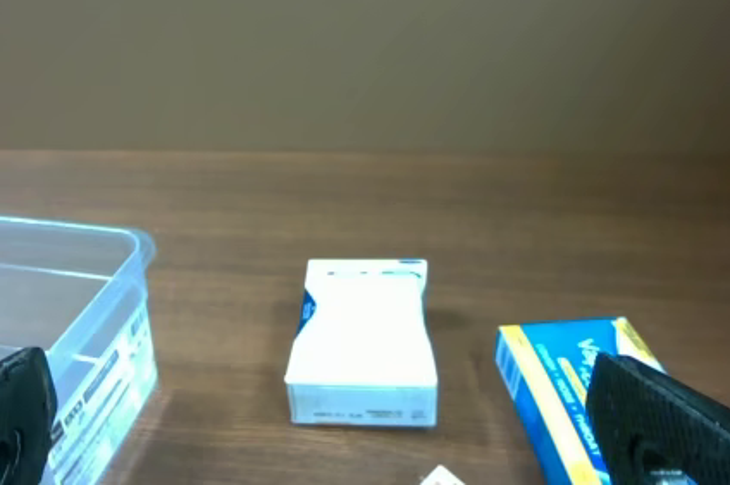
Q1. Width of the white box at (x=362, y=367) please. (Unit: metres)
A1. 0.075

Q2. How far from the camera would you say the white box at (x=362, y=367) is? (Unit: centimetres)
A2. 29.5

